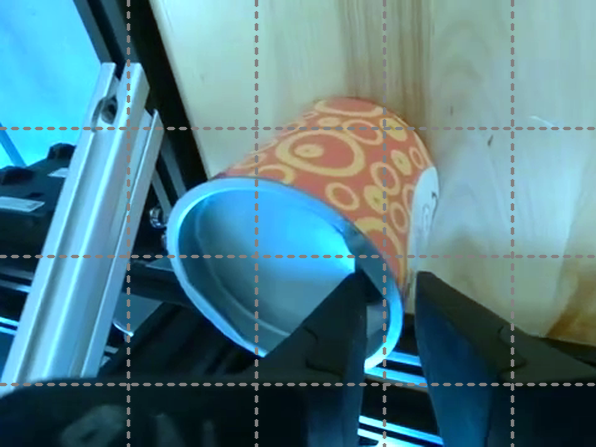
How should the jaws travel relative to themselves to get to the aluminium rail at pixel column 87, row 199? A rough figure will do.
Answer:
Left by 10 cm, up by 1 cm, forward by 4 cm
